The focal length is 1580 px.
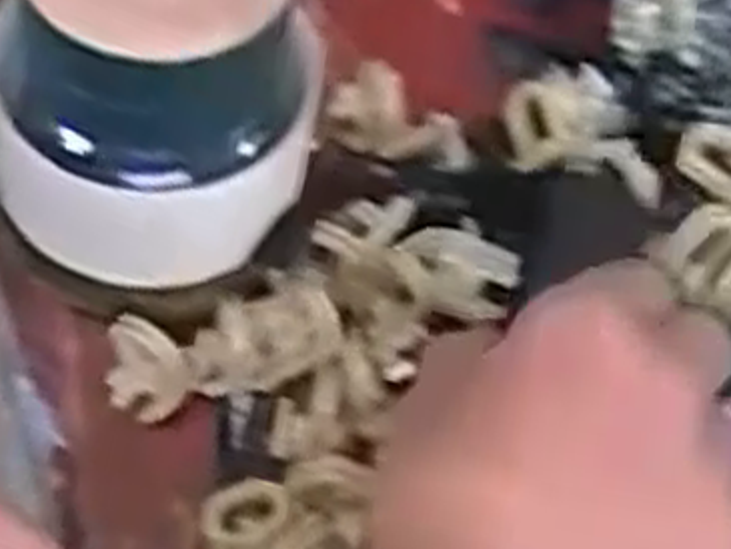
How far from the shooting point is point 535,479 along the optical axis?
0.981 ft

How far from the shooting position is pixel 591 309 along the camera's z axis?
335mm

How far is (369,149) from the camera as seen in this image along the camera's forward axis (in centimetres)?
45.0

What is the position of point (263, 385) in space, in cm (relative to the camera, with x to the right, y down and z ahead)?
(-2.6, 2.8, 40.7)

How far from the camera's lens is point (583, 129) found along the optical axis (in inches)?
17.26

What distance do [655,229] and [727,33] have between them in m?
0.09

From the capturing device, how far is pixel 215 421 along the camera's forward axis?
0.40 metres

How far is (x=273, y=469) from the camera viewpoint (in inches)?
15.31

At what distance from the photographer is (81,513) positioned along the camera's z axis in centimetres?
37.9

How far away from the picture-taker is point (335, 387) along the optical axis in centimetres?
39.2

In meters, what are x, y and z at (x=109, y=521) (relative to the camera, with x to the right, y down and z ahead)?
(-0.063, 0.060, 0.388)

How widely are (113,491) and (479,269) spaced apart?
0.353ft

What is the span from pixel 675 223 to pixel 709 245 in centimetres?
1.0

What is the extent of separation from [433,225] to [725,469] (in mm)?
104

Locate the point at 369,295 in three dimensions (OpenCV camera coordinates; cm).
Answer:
(0.1, 0.6, 42.0)

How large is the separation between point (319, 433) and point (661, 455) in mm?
102

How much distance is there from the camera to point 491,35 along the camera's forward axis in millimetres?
477
